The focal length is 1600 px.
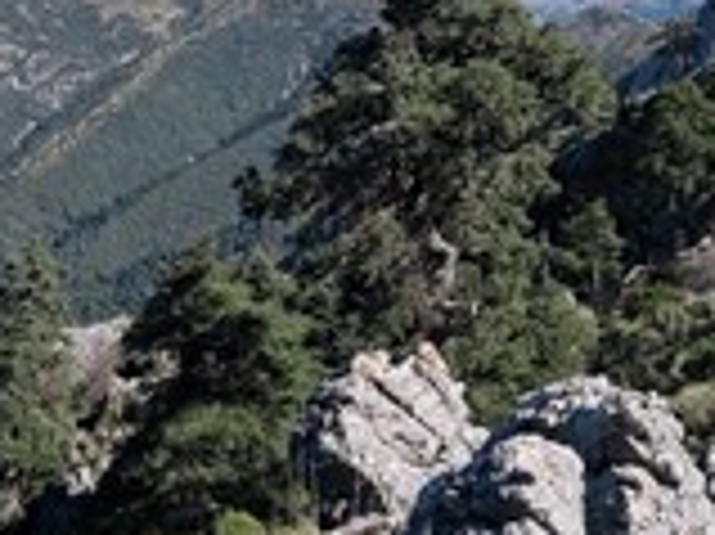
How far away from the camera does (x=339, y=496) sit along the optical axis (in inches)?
1095

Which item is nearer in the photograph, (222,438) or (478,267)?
(222,438)

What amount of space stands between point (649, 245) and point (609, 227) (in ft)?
14.3

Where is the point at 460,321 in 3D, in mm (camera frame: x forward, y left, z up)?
(40728, -2764, -1382)

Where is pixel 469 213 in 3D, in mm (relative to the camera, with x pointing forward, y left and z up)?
(40560, -2981, 1364)

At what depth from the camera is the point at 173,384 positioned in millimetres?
38815

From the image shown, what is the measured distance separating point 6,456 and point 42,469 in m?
1.03

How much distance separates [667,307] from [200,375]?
16.8 m

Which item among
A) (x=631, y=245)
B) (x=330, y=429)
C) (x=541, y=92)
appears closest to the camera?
(x=330, y=429)

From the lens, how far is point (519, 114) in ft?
137

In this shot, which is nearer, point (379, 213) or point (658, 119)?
point (379, 213)

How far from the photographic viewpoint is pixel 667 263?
5367 cm

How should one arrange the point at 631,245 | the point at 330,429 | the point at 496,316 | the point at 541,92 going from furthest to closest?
the point at 631,245, the point at 541,92, the point at 496,316, the point at 330,429

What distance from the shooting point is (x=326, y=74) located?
146 feet

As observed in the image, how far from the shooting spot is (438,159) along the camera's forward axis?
42026 mm

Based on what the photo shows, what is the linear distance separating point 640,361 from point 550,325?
17.2 ft

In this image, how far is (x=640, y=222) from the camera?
57.0 meters

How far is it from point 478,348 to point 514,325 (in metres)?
1.65

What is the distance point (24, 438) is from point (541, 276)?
15.4 metres

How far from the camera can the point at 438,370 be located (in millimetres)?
32590

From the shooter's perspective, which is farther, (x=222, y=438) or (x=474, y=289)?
(x=474, y=289)

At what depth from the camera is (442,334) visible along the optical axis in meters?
41.4

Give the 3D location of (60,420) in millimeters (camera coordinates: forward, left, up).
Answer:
(41116, 7231, -3841)
